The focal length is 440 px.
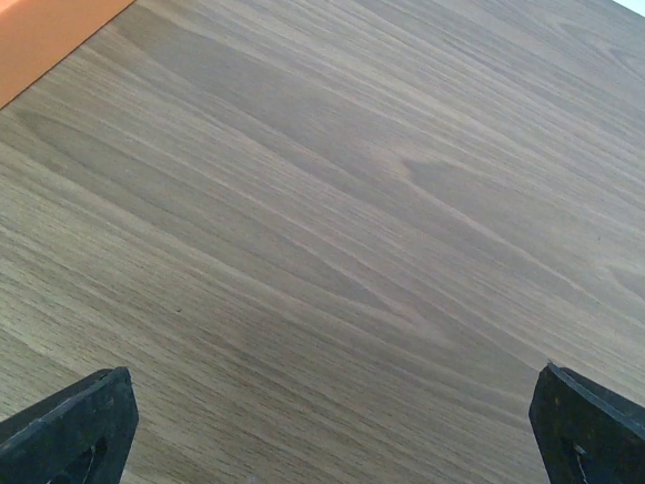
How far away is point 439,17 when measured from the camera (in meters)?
0.252

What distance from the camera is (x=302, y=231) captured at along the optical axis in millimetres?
173

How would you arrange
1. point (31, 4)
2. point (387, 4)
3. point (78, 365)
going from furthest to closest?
point (387, 4) > point (31, 4) > point (78, 365)

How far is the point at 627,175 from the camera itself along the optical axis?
0.231m

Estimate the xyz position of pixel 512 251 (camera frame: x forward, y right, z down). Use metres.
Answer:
(0.192, 0.085, 0.004)

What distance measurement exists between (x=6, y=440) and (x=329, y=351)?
0.103m

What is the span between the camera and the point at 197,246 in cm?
16.1

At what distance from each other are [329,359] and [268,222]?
2.26 inches

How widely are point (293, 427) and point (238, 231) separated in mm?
73

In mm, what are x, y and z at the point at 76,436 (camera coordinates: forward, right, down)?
(76, -43, 34)

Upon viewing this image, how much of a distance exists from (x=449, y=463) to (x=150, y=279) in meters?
0.122

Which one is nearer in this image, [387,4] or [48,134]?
[48,134]

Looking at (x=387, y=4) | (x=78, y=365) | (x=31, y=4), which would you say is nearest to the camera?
(x=78, y=365)

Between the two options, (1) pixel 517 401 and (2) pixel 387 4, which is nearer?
(1) pixel 517 401

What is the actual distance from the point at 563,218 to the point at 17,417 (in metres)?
0.219

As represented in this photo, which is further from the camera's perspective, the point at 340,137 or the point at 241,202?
the point at 340,137

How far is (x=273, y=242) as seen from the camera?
0.552 ft

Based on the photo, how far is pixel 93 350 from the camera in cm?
13.9

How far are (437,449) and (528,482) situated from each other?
3.6 centimetres

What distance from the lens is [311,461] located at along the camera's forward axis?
0.139 metres

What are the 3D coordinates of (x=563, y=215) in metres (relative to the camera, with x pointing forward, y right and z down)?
(0.208, 0.117, -0.013)

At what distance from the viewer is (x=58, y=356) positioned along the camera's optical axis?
13.6cm

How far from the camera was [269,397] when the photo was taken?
14.4 cm
